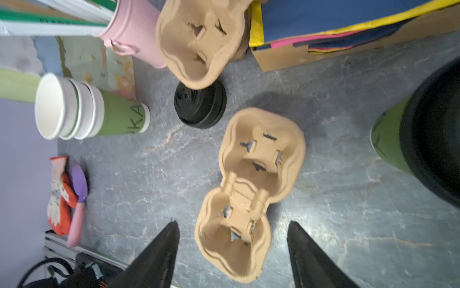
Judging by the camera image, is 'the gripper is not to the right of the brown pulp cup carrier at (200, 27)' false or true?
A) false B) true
A
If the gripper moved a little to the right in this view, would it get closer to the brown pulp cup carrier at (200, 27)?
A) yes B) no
B
